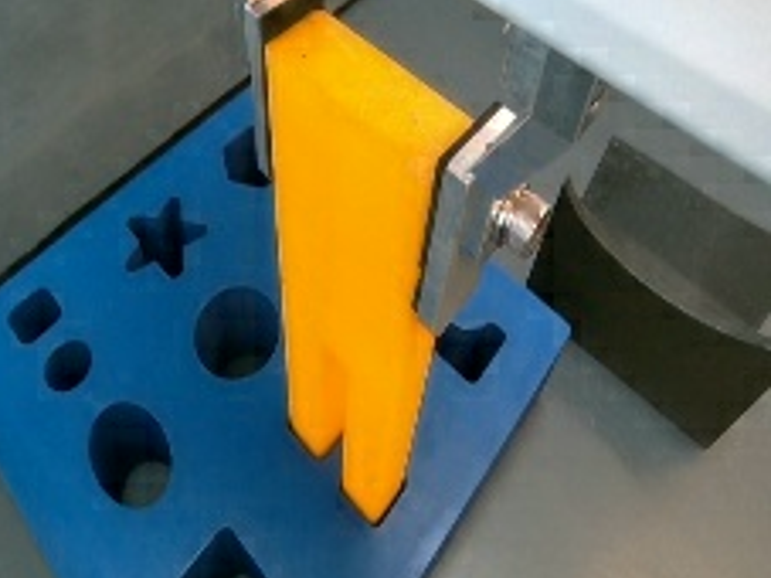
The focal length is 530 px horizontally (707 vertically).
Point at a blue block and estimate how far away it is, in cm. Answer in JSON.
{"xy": [86, 365], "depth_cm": 27.3}
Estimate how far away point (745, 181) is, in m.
0.38
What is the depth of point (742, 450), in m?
0.29
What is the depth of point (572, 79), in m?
0.09
